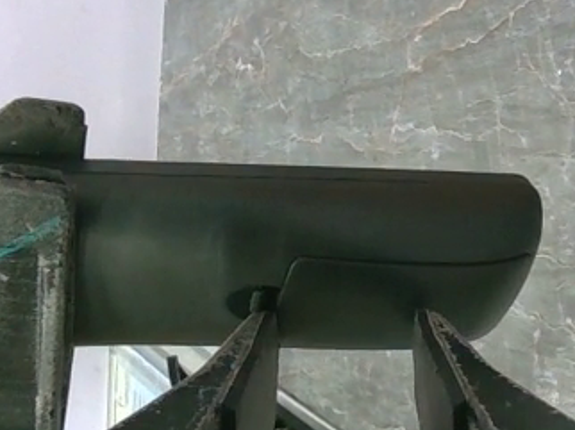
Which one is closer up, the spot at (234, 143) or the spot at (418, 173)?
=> That's the spot at (418, 173).
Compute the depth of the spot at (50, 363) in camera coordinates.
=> It's roughly 134mm from the lens.
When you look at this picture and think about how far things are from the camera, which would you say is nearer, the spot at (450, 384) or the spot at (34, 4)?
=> Pretty sure it's the spot at (450, 384).
